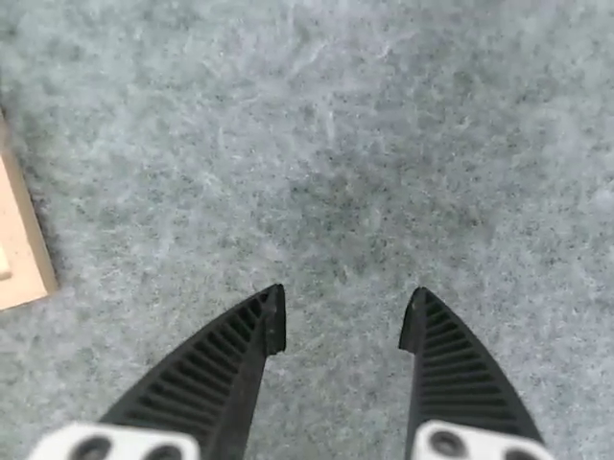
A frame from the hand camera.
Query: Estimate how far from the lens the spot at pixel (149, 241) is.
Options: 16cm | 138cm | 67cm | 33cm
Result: 16cm
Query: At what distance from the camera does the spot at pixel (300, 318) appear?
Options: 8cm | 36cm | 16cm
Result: 16cm
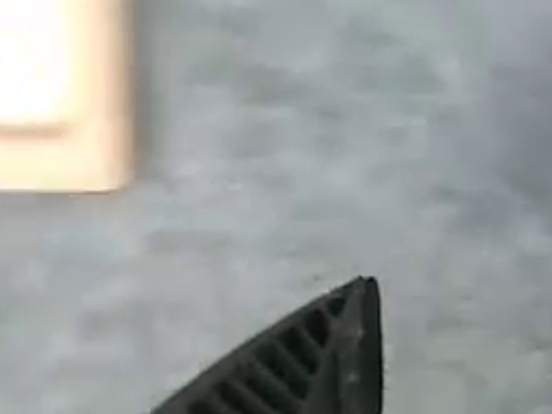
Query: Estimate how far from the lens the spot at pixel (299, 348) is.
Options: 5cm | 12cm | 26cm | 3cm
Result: 12cm
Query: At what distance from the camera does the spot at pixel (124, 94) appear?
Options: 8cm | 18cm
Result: 18cm
